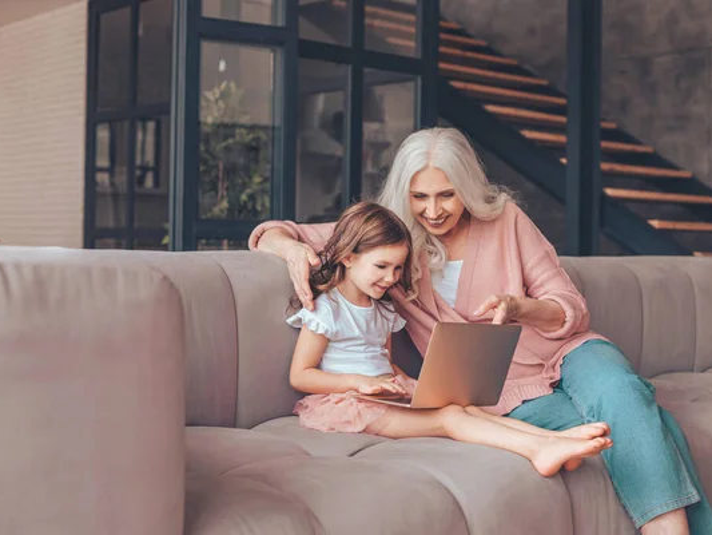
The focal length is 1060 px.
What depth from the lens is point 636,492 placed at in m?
2.18

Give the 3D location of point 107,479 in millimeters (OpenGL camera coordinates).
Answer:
(-317, -270, -1355)

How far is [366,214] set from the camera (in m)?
2.48

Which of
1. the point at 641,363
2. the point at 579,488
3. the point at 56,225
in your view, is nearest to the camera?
the point at 579,488

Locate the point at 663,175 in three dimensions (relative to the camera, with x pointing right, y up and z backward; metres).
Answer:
(1.96, 0.58, -6.79)

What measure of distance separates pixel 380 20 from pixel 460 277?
9.53 ft

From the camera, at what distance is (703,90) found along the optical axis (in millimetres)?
7006

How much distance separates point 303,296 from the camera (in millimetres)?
2525

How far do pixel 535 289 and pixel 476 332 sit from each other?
605mm

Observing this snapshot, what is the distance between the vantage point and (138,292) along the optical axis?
1.43 meters

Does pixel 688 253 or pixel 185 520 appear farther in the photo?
pixel 688 253

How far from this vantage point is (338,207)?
518 centimetres

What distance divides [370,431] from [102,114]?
20.2 feet

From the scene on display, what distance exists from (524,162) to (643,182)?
51.9 inches

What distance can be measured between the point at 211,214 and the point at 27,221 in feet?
16.6

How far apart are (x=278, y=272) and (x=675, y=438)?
1012mm

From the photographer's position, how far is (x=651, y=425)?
2239 mm

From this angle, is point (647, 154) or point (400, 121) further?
point (647, 154)

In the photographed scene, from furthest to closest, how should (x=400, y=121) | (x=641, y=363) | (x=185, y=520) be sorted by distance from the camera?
(x=400, y=121)
(x=641, y=363)
(x=185, y=520)

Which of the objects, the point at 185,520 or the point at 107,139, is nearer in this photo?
the point at 185,520

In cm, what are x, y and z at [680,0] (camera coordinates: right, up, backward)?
(216, 178, -709)

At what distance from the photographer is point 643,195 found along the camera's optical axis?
630 cm

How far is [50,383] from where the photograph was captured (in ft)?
4.35
